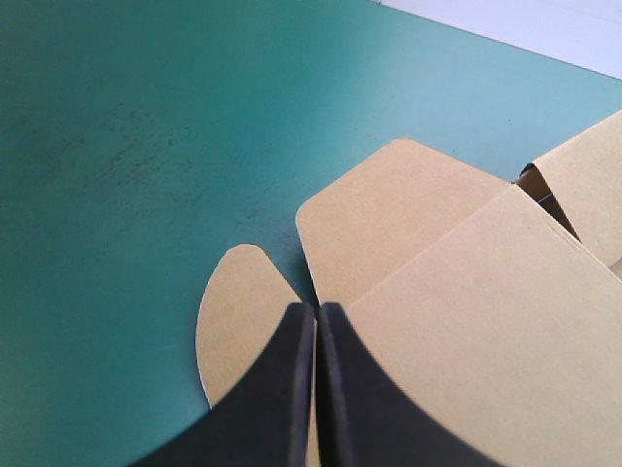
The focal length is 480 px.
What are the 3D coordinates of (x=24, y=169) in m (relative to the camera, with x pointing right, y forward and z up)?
(-0.267, 0.456, 0.039)

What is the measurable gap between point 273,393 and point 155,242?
369mm

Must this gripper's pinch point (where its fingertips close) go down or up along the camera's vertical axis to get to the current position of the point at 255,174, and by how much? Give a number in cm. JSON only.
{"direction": "up", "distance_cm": 6.8}

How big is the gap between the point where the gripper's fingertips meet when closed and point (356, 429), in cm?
5.4

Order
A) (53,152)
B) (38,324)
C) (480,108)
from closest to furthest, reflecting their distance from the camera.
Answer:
(38,324)
(53,152)
(480,108)

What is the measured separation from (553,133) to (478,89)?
9.8 centimetres

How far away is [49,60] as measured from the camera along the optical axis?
54.1 centimetres

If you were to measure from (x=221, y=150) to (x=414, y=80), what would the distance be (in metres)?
0.25

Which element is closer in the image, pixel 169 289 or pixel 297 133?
pixel 169 289

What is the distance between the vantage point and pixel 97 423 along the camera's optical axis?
1.113 feet

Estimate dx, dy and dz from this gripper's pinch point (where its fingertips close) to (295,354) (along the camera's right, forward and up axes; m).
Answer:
(-0.004, -0.031, 0.005)

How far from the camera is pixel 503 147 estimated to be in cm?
52.6

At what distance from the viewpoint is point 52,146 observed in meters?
0.47

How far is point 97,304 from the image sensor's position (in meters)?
0.39

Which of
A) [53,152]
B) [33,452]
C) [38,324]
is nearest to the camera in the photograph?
[33,452]

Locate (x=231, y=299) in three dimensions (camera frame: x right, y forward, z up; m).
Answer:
(-0.063, 0.390, -0.072)

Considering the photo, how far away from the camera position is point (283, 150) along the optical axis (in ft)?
1.64

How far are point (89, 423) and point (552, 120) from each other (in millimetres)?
547

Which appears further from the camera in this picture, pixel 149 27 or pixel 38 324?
pixel 149 27

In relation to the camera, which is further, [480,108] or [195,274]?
[480,108]

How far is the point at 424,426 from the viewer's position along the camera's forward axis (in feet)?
0.23

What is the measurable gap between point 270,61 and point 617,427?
0.48 meters

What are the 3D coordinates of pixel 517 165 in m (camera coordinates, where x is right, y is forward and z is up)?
(0.221, 0.512, 0.048)

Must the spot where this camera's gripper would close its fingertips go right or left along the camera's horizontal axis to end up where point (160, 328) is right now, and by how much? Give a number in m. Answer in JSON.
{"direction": "left", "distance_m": 0.119}

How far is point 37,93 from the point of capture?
0.51m

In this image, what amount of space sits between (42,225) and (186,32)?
294mm

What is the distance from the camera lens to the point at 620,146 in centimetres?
39.6
